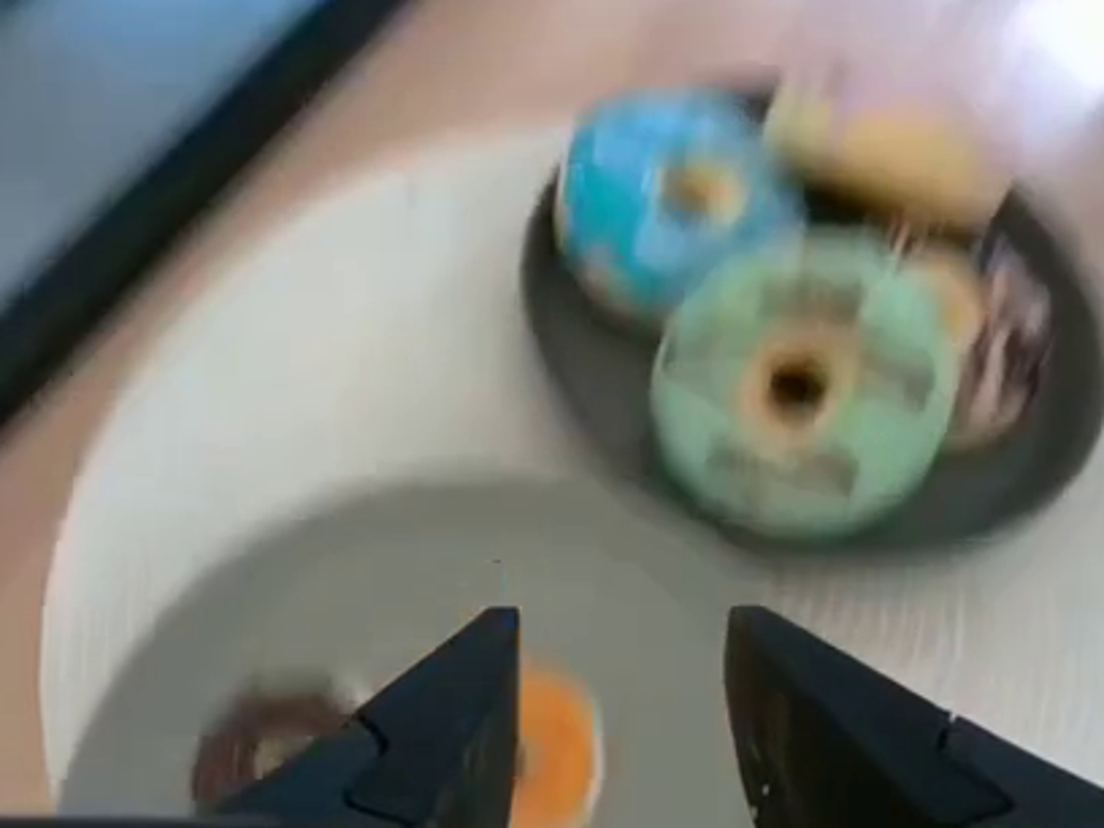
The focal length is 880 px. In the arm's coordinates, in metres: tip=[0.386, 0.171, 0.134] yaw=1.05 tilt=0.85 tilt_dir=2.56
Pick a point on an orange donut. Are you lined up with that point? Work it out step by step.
Orange donut: at (550, 759)
Going straight down, the gripper lands at: (558, 811)
Gap right in the picture ≈ -0.003 m
Gap up in the picture ≈ 0.012 m
Picture right, in the arm's axes = (cos(yaw), sin(yaw)) = (cos(1.05), sin(1.05)) = (0.498, 0.867)
Picture up, in the arm's axes = (-sin(yaw), cos(yaw)) = (-0.867, 0.498)
Move = gap right * picture right + gap up * picture up = -0.003 * (0.498, 0.867) + 0.012 * (-0.867, 0.498) = (-0.012, 0.003) m
Goal = tip + move = (0.386, 0.171) + (-0.012, 0.003) = (0.374, 0.174) m
Distance to move = sqrt((-0.012)^2 + 0.003^2) = 0.012 m
Lined up (within 0.02 m)? 0.012 < 0.02, so yes
